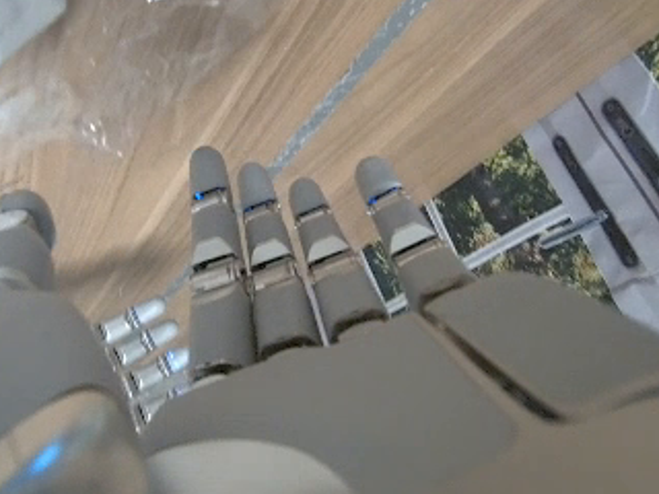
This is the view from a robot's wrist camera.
Prompt: Which is at a greater distance from the camera, the spot at pixel (437, 52) or the spot at pixel (495, 95)?
Response: The spot at pixel (495, 95).

Prompt: Which is at a greater distance from the camera, the spot at pixel (592, 118) or the spot at pixel (307, 120)?
Response: The spot at pixel (592, 118).

Prompt: Which is at a greater distance from the camera, the spot at pixel (497, 44) or the spot at pixel (408, 19)?
Response: The spot at pixel (497, 44).

Prompt: How far into the scene is the spot at pixel (93, 19), counting from the camera?
Response: Roughly 18.8 cm.

Prompt: What's the spatial distance between the spot at pixel (495, 95) and the spot at pixel (93, 19)?
Response: Roughly 33.1 cm.

Prompt: What's the spatial distance between the spot at pixel (307, 120) and the spot at pixel (592, 118)?
Response: Roughly 27.9 cm.

